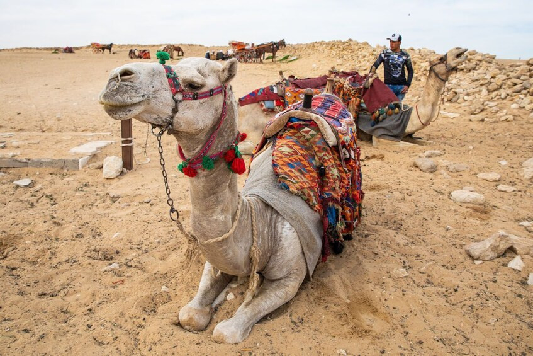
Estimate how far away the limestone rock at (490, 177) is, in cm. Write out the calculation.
Edge pixels: (476, 176), (501, 176)
Actual size ≈ 34.7 cm
Size in the image = 501 - 476 = 25 px
Focal length ≈ 390 px
Depth = focal length * actual size / size in the image = 390 * 34.7 / 25 = 541.3 cm
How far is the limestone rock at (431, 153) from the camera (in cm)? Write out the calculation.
Edge pixels: (421, 154), (443, 154)
Actual size ≈ 35.7 cm
Size in the image = 443 - 421 = 22 px
Depth = focal length * actual size / size in the image = 390 * 35.7 / 22 = 632.9 cm
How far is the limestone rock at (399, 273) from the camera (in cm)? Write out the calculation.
Edge pixels: (391, 274), (407, 271)
Actual size ≈ 14.9 cm
Size in the image = sqrt((407 - 391)^2 + (274 - 271)^2) = 16 px
Depth = focal length * actual size / size in the image = 390 * 14.9 / 16 = 363.2 cm
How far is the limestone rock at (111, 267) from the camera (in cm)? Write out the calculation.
Edge pixels: (102, 271), (119, 264)
Actual size ≈ 16.6 cm
Size in the image = sqrt((119 - 102)^2 + (271 - 264)^2) = 18 px
Depth = focal length * actual size / size in the image = 390 * 16.6 / 18 = 359.7 cm
